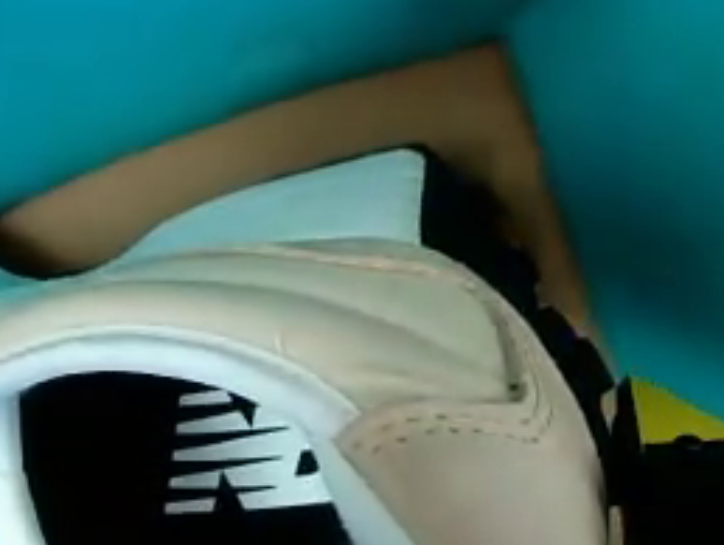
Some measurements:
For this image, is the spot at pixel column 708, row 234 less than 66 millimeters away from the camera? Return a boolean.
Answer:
false
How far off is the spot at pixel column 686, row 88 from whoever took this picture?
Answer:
Roughly 87 millimeters.
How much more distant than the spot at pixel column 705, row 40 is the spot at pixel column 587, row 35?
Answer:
My estimate is 39 millimeters.
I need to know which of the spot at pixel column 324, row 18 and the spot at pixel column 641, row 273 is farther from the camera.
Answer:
The spot at pixel column 641, row 273 is further.
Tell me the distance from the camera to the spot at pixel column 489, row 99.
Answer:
I'd estimate 171 millimeters.
